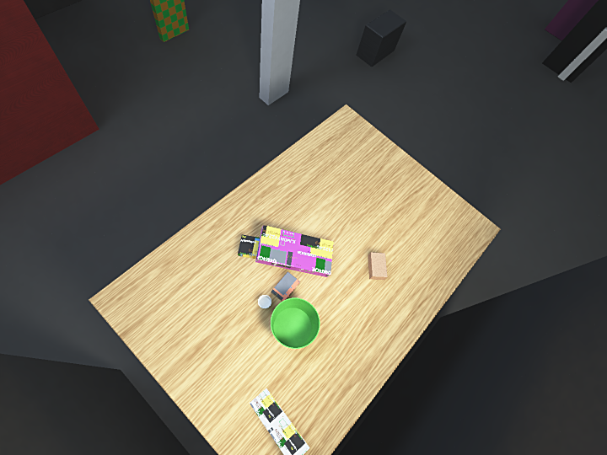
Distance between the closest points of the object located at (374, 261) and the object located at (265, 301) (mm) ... 257
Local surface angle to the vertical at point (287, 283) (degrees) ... 90
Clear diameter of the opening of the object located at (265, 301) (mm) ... 29
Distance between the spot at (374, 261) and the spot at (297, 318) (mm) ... 243
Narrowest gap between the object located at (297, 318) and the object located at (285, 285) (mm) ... 13
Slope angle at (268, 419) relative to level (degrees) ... 20
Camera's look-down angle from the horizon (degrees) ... 64
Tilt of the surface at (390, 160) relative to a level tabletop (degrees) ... 0
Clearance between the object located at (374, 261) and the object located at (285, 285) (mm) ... 180
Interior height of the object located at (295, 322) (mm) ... 60
